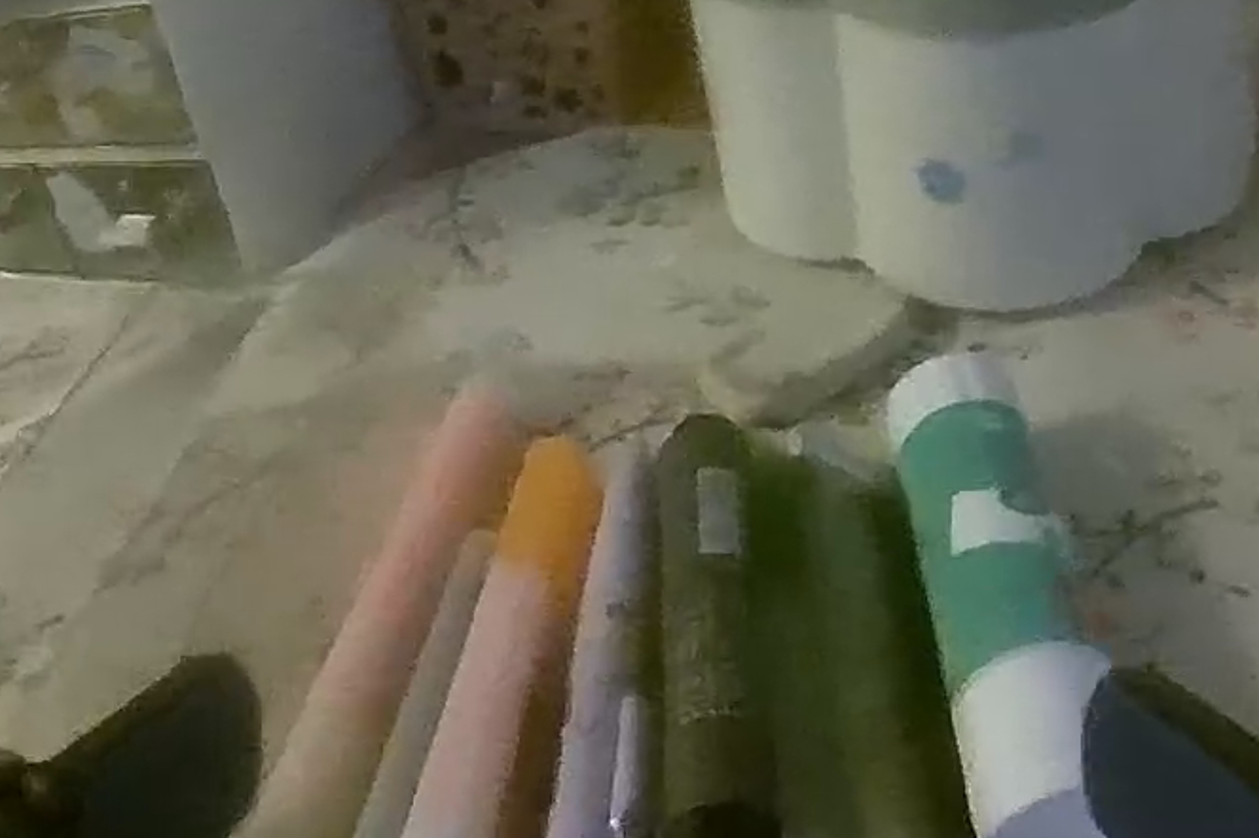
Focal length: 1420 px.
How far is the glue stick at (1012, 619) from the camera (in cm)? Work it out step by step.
True size ~ 2.4 cm
Edges: (936, 637), (1071, 607)
Apparent size = sqrt((1071 - 936)**2 + (637 - 607)**2) = 138 px
Depth = focal length * true size / apparent size = 1420 * 2.4 / 138 = 24.7 cm
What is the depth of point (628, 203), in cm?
40.1
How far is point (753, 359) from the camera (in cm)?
32.7
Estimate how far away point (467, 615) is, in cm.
28.6
